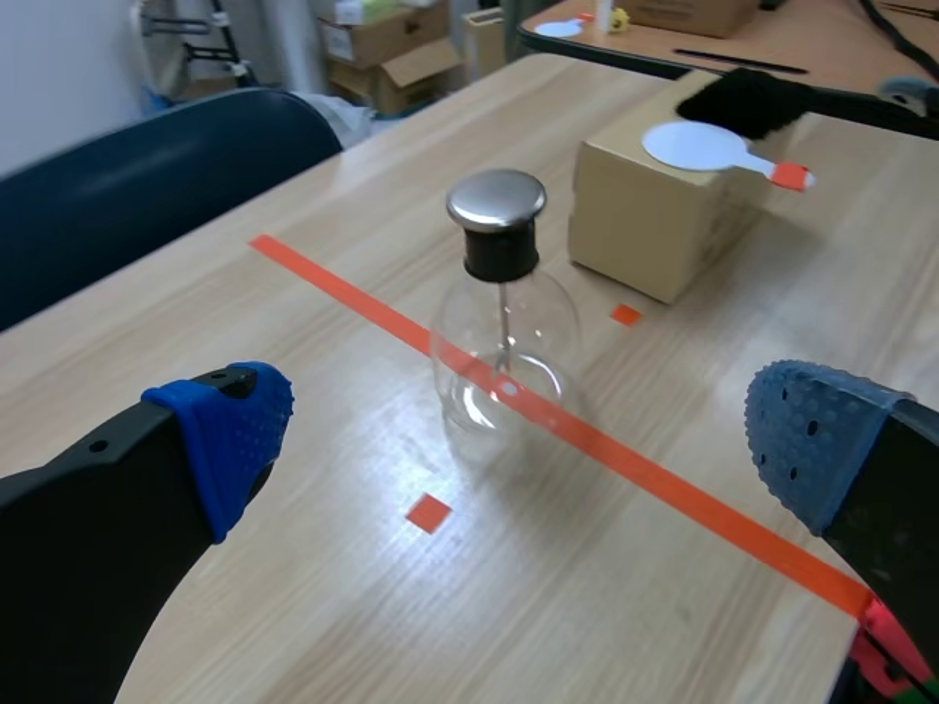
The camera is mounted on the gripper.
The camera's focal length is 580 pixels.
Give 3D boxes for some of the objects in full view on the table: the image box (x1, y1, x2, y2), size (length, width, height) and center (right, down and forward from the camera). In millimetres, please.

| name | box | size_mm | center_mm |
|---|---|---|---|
| clear glass bottle | [431, 170, 580, 434] | [81, 56, 154] | [18, -14, 328] |

